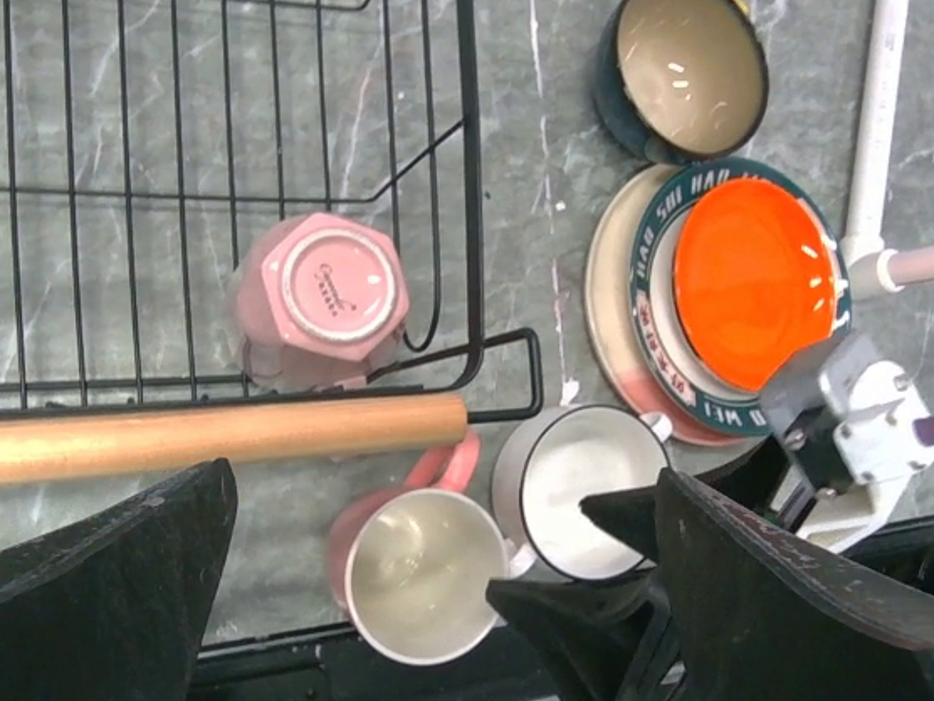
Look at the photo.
**Question:** If I crop the image to keep only what lies left of the gripper, will the white mug near (582, 451) still be in the crop?
**Answer:** no

**Question:** In a horizontally flipped copy of this photo, which side would the pink mug near (419, 547) be on compared with the white mug near (582, 451), right or left?
**Answer:** right

